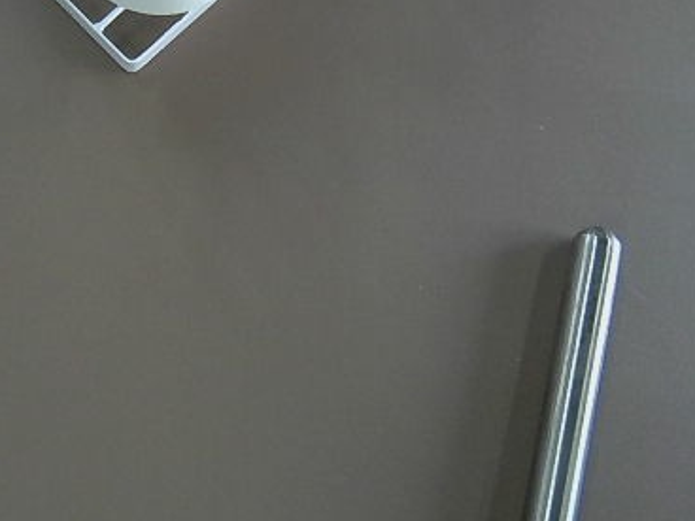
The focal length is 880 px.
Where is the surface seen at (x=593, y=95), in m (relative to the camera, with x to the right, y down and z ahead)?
(0.135, -0.091, 0.498)

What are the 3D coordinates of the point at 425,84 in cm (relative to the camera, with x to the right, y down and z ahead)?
(4.2, -9.5, 47.5)

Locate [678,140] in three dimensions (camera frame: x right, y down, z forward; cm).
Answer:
(18.2, -6.7, 50.7)

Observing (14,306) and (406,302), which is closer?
(14,306)

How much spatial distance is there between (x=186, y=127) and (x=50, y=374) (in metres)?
0.140

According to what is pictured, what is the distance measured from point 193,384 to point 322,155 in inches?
5.28

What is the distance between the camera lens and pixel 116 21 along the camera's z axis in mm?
438

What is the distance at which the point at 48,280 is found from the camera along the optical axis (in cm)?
41.4

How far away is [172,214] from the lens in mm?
433

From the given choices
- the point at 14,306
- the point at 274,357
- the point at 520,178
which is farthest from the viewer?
the point at 520,178

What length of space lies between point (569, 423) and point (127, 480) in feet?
0.716

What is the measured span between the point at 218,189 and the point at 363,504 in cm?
17.2

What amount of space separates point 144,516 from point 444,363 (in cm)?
16.6

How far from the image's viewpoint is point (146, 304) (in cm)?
42.4

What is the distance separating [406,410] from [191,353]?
4.40 inches

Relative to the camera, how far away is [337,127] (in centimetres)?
46.0

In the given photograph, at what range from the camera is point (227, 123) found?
0.446 m

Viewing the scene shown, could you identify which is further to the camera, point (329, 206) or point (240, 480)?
point (329, 206)

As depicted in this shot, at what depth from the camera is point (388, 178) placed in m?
0.463

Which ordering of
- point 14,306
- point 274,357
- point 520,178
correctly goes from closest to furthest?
point 14,306 → point 274,357 → point 520,178

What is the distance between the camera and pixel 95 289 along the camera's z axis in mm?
419

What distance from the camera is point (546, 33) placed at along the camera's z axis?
49.7cm
